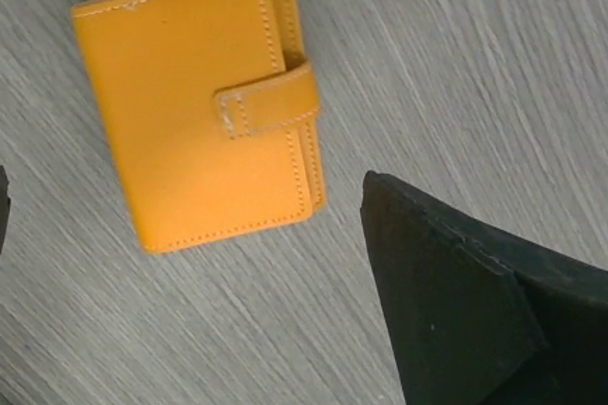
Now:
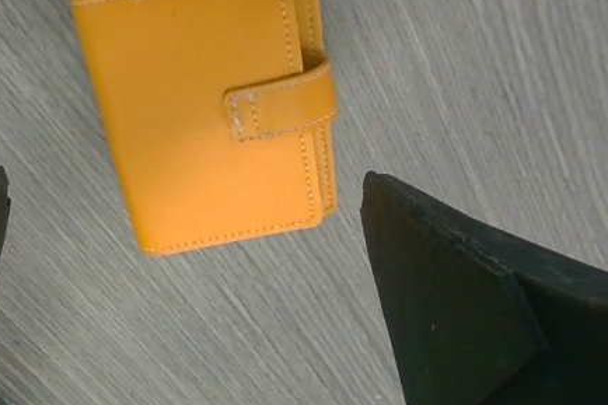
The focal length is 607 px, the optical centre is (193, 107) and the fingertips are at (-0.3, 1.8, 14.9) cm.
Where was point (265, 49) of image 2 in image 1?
[249, 52]
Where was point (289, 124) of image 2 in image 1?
[275, 121]
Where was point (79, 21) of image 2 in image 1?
[79, 32]
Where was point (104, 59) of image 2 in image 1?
[103, 67]
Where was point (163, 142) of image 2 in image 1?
[159, 142]
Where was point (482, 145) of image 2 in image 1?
[461, 140]
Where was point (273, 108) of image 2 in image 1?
[260, 106]
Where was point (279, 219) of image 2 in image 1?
[271, 214]
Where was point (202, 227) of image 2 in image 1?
[199, 225]
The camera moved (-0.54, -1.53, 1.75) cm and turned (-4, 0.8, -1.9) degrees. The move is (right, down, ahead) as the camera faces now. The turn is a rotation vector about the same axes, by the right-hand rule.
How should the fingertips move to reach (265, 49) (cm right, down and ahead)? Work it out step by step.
In image 1: (249, 52)
Lens distortion: small
With the camera's turn undone = (249, 52) rotated by (4, -0.8, 1.9) degrees = (243, 11)
Shift in y = 11 - 49 = -38 px
Pixels from centre = 11 - 107 = -96 px
Depth = (focal length * move down - pixels from centre * move ahead) / shift = (607 * (-1.53) - (-96) * 1.75) / (-38) = (-928.71 - (-168)) / (-38) = -760.71 / (-38) = 20.0 cm
Right of the camera = (x - centre x) * depth / focal length = (265 - 193) * 20.0 / 607 = 2.4 cm
Down from the camera = (y - centre y) * depth / focal length = (49 - 107) * 20.0 / 607 = -1.9 cm
Offset = (right, down, depth) - fingertips = (2.4, -1.9, 20.0) - (-0.3, 1.8, 14.9) = (2.7, -3.7, 5.1) cm
Would closing now pinch that exact spot? no
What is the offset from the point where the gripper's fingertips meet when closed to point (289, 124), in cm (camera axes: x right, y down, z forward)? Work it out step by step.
In image 1: (275, 121)
Lens distortion: small
With the camera's turn undone = (275, 121) rotated by (4, -0.8, 1.9) degrees = (267, 81)
Shift in y = 81 - 124 = -43 px
Pixels from centre = 81 - 107 = -26 px
Depth = (focal length * move down - pixels from centre * move ahead) / shift = (607 * (-1.53) - (-26) * 1.75) / (-43) = (-928.71 - (-45.5)) / (-43) = -883.21 / (-43) = 20.5 cm
Right of the camera = (x - centre x) * depth / focal length = (289 - 193) * 20.5 / 607 = 3.2 cm
Down from the camera = (y - centre y) * depth / focal length = (124 - 107) * 20.5 / 607 = 0.6 cm
Offset = (right, down, depth) - fingertips = (3.2, 0.6, 20.5) - (-0.3, 1.8, 14.9) = (3.5, -1.2, 5.6) cm
Would closing now pinch that exact spot? no
